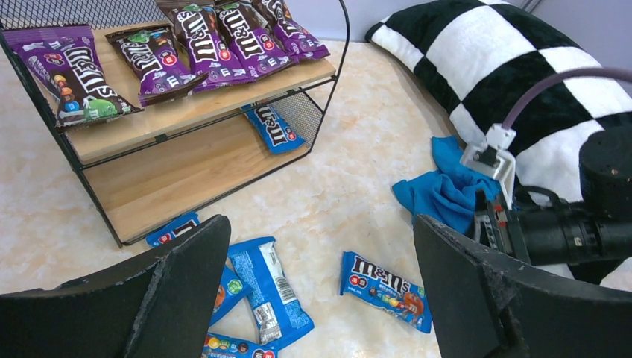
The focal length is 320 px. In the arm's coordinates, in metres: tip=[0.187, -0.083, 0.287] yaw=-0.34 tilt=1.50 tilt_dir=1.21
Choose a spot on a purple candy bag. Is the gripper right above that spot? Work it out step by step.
Purple candy bag: at (264, 59)
Spot straight below the gripper: (260, 331)
Gap right in the picture ≈ -0.042 m
Gap up in the picture ≈ 0.238 m
Picture right, in the arm's axes = (cos(yaw), sin(yaw)) = (cos(-0.34), sin(-0.34)) = (0.943, -0.333)
Picture up, in the arm's axes = (-sin(yaw), cos(yaw)) = (0.333, 0.943)
Move = gap right · picture right + gap up · picture up = -0.042 · (0.943, -0.333) + 0.238 · (0.333, 0.943) = (0.040, 0.238) m
Goal = tip + move = (0.187, -0.083) + (0.040, 0.238) = (0.227, 0.155) m
Length of the move = √(0.040² + 0.238²) = 0.241 m
Lined up (within 0.02 m)? 0.241 ≥ 0.02, so no
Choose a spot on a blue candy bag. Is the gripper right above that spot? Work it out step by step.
Blue candy bag: at (367, 281)
Spot straight below the gripper: (260, 331)
Gap right in the picture ≈ 0.129 m
Gap up in the picture ≈ 0.065 m
Picture right, in the arm's axes = (cos(yaw), sin(yaw)) = (cos(-0.34), sin(-0.34)) = (0.943, -0.333)
Picture up, in the arm's axes = (-sin(yaw), cos(yaw)) = (0.333, 0.943)
Move = gap right · picture right + gap up · picture up = 0.129 · (0.943, -0.333) + 0.065 · (0.333, 0.943) = (0.143, 0.018) m
Goal = tip + move = (0.187, -0.083) + (0.143, 0.018) = (0.330, -0.065) m
Length of the move = √(0.143² + 0.018²) = 0.144 m
Lined up (within 0.02 m)? 0.144 ≥ 0.02, so no
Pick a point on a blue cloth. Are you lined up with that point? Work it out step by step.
Blue cloth: at (437, 194)
Spot straight below the gripper: (260, 331)
Gap right in the picture ≈ 0.256 m
Gap up in the picture ≈ 0.212 m
Picture right, in the arm's axes = (cos(yaw), sin(yaw)) = (cos(-0.34), sin(-0.34)) = (0.943, -0.333)
Picture up, in the arm's axes = (-sin(yaw), cos(yaw)) = (0.333, 0.943)
Move = gap right · picture right + gap up · picture up = 0.256 · (0.943, -0.333) + 0.212 · (0.333, 0.943) = (0.312, 0.115) m
Goal = tip + move = (0.187, -0.083) + (0.312, 0.115) = (0.499, 0.032) m
Length of the move = √(0.312² + 0.115²) = 0.333 m
Lined up (within 0.02 m)? 0.333 ≥ 0.02, so no
